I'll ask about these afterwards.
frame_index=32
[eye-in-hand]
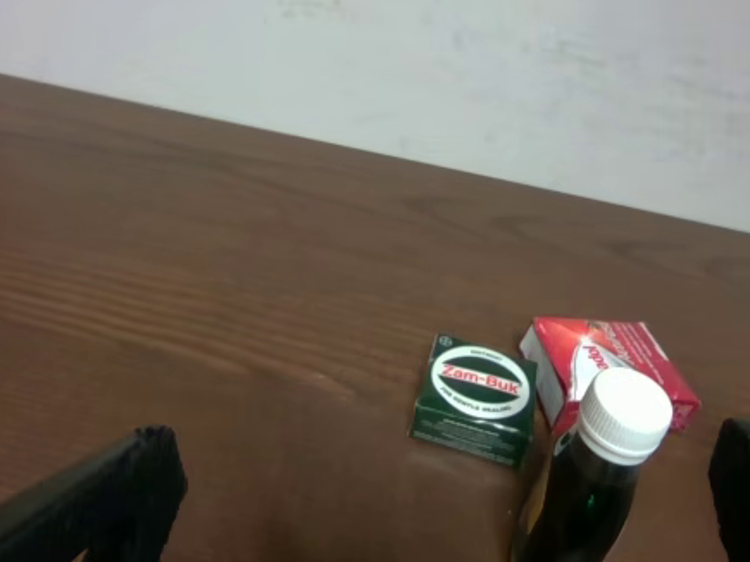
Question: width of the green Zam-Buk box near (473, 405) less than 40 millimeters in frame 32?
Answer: No

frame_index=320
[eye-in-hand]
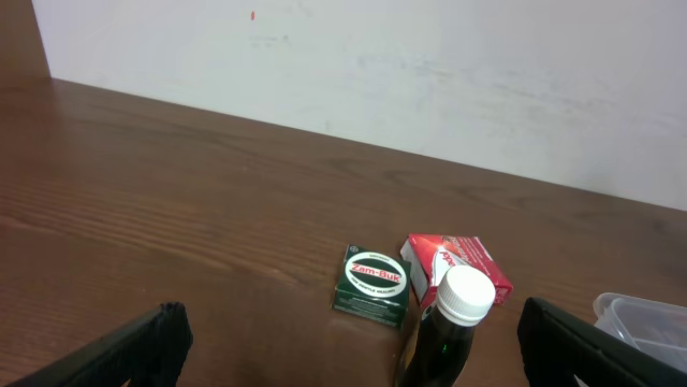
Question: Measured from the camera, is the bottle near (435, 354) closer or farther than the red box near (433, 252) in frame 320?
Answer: closer

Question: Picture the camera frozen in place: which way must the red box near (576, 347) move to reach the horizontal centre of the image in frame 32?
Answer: left

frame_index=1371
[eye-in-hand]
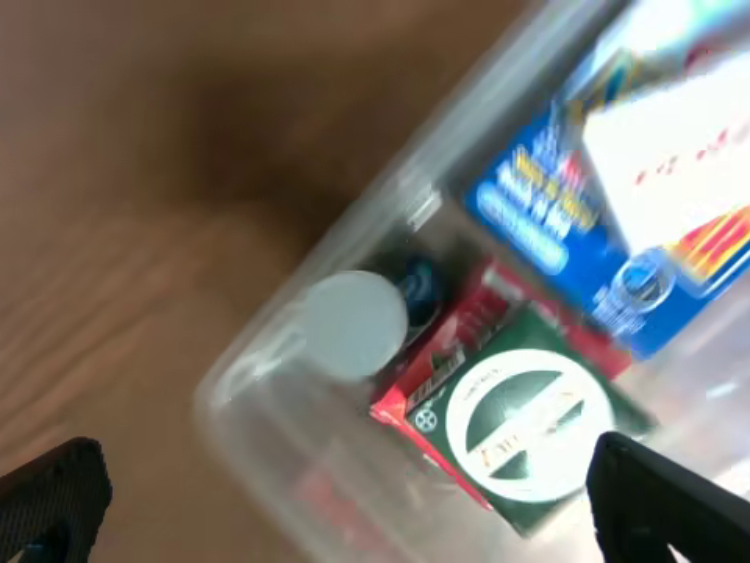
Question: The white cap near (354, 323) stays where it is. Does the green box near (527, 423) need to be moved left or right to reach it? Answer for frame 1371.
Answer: left

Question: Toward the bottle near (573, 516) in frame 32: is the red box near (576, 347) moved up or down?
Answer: down

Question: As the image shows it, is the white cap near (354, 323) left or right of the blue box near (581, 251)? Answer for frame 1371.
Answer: left

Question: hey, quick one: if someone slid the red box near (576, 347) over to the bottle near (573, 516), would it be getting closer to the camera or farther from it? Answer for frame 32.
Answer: closer

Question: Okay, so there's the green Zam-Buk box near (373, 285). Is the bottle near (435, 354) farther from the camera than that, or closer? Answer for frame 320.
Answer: closer

